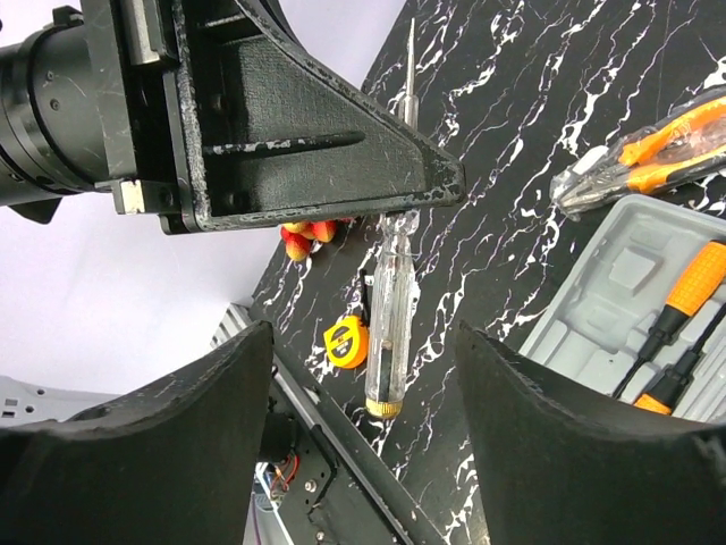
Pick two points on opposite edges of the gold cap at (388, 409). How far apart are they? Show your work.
True size ≈ 1.3 cm
Edges: (366, 408), (401, 410)
Apparent size = sqrt((401 - 366)^2 + (410 - 408)^2) = 35 px
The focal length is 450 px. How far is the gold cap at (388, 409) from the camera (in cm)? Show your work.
Depth = focal length * true size / apparent size = 450 * 1.3 / 35 = 16.7 cm
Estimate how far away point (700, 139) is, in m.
0.338
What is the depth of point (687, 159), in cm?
33.9
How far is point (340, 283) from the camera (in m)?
0.615
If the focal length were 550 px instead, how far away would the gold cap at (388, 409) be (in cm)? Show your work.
Depth = focal length * true size / apparent size = 550 * 1.3 / 35 = 20.4 cm
